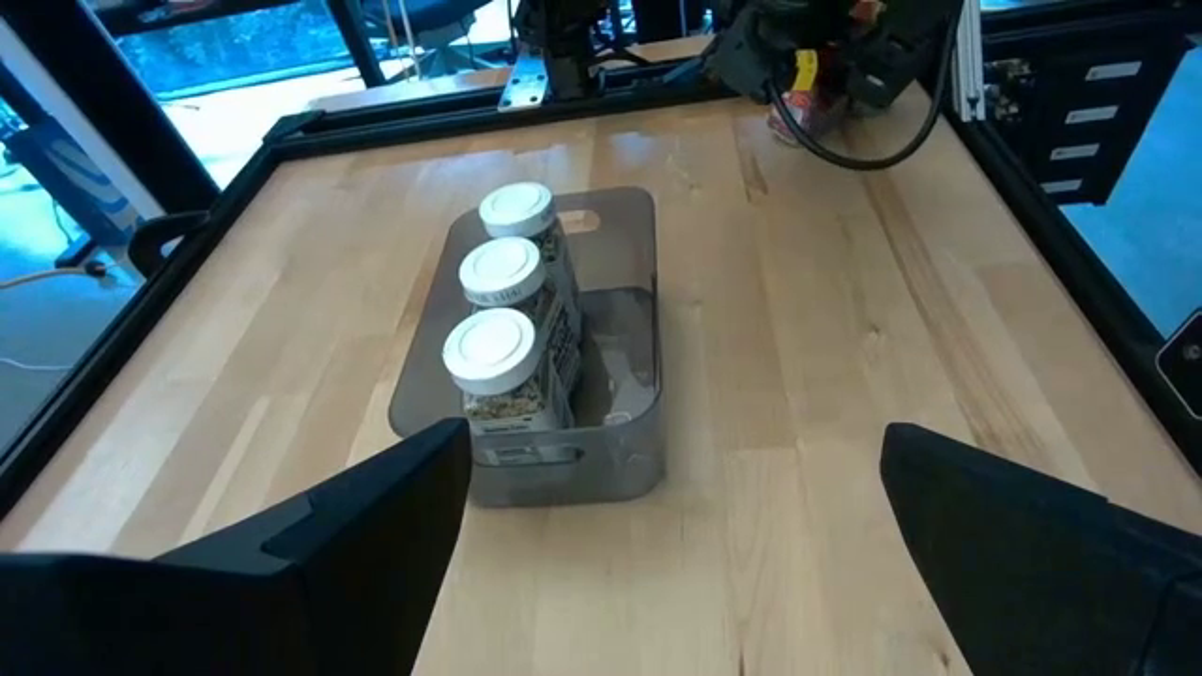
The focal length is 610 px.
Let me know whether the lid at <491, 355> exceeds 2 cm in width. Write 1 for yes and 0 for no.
1
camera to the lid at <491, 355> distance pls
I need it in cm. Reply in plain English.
The camera's distance to the lid at <491, 355> comes out to 27.8 cm.
